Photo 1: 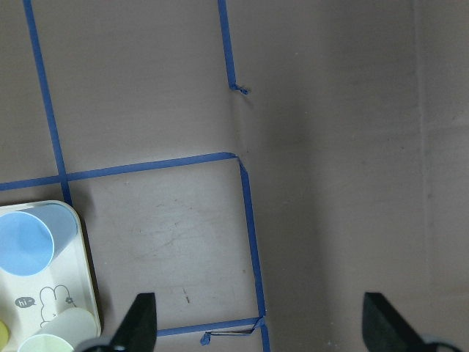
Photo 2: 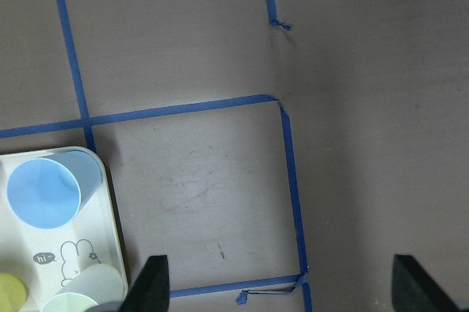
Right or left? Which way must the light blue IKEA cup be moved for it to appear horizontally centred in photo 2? right
